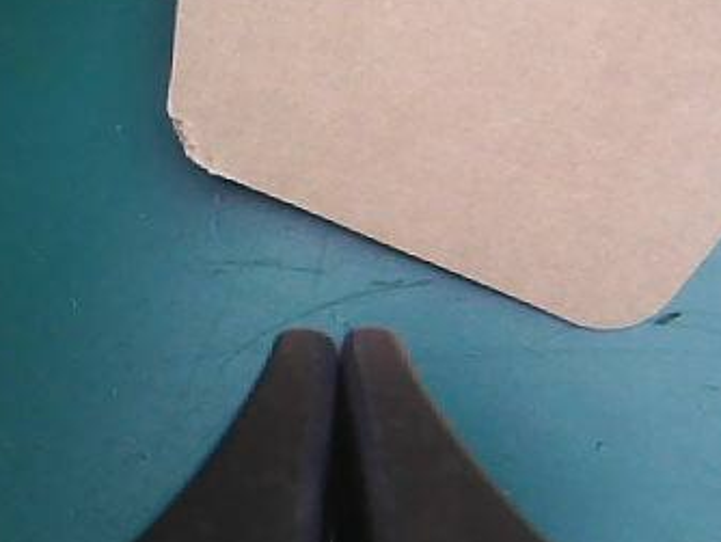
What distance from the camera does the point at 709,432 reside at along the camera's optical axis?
251 mm

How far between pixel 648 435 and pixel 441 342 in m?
0.05

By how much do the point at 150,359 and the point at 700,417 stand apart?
127mm

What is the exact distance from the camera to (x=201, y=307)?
0.841ft

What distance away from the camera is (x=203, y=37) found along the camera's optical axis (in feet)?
0.85

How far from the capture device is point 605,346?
253 millimetres

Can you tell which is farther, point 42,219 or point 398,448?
point 42,219

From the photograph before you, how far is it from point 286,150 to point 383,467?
17.2 centimetres

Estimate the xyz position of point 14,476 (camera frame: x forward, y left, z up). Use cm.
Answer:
(25.5, 8.1, -4.7)

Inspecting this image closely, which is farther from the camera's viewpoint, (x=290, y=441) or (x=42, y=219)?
(x=42, y=219)

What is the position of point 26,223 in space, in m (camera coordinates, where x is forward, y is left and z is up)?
(0.259, 0.081, 0.012)

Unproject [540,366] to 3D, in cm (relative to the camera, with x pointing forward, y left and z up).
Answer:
(25.3, -4.1, -2.1)

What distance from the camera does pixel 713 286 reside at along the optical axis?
253 millimetres

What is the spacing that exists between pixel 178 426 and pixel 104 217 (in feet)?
0.17

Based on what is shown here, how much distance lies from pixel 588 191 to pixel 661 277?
0.084 ft

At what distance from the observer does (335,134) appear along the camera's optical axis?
25.6 centimetres

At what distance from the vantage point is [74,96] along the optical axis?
0.856 feet

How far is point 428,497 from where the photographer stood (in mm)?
87

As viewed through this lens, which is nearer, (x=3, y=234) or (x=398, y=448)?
(x=398, y=448)

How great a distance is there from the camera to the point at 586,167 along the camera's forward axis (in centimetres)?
25.4

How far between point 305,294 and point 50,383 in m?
0.06
